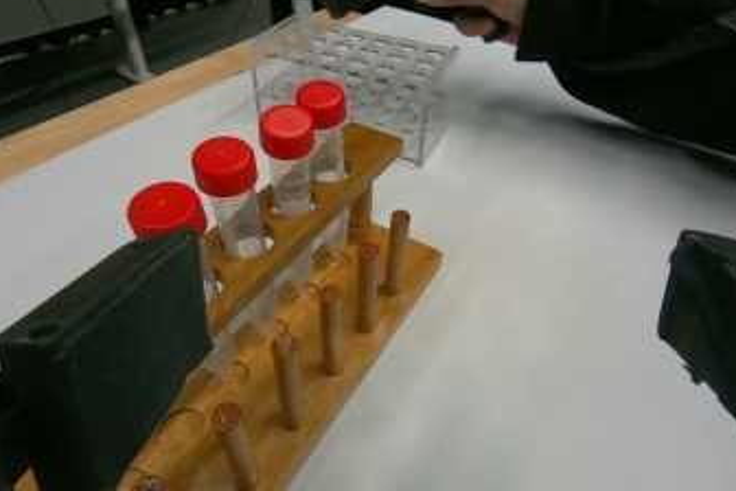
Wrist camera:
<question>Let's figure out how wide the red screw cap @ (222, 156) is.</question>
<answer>0.019 m</answer>
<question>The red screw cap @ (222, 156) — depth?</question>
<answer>0.159 m</answer>
